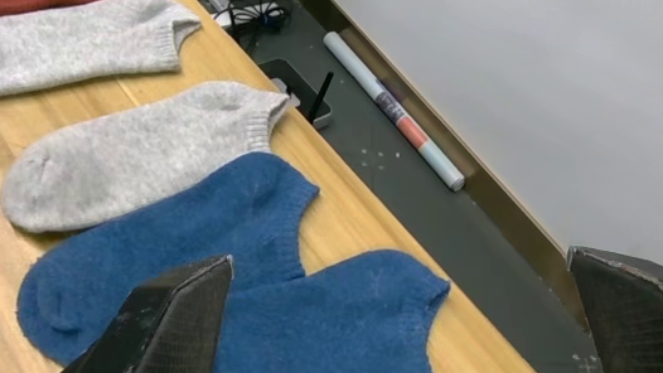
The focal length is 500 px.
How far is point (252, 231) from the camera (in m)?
0.301
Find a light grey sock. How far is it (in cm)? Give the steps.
Pixel: (98, 169)
Opposite edges: (0, 202), (285, 108)
Apparent size = √((285 - 0)² + (202 - 108)²) = 300 px
True size ≈ 18.3 cm
Distance = focal length · true size / apparent size = 500 · 18.3 / 300 = 30.5 cm
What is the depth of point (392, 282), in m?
0.313
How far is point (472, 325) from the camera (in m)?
0.319
